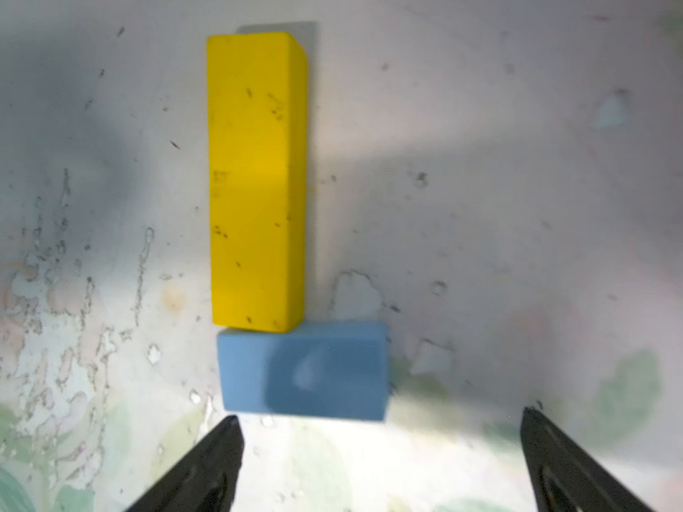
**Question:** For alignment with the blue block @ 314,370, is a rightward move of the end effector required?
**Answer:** no

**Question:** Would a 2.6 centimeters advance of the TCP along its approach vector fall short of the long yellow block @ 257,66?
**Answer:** yes

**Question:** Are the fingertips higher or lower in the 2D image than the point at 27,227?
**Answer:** lower

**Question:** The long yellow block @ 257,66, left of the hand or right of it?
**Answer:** left

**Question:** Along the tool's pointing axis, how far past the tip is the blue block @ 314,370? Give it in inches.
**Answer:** about 0.4 inches

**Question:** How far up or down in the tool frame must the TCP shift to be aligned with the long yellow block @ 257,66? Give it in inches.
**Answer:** 3.7 inches up

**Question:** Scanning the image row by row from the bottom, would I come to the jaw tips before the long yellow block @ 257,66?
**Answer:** yes

